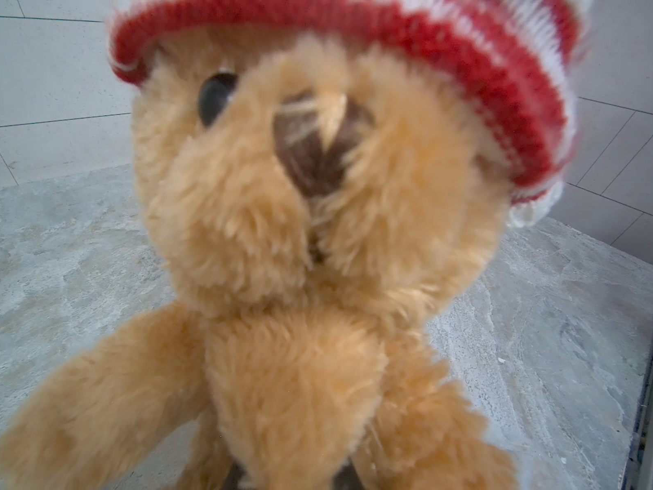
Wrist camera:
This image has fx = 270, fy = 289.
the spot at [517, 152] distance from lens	65 millimetres
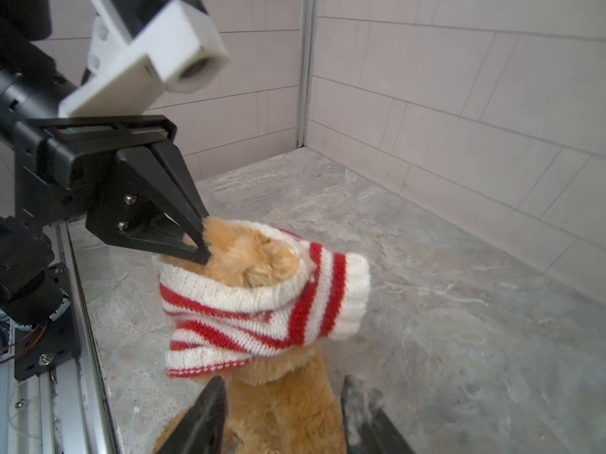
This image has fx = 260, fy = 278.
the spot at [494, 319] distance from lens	442 millimetres
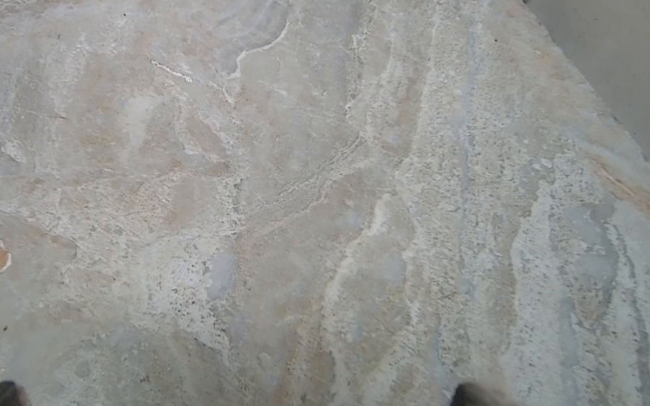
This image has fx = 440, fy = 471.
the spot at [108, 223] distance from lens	173 millimetres
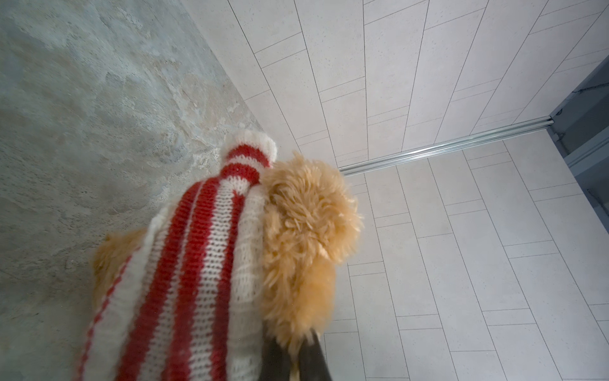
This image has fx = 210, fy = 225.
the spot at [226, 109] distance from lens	473 millimetres
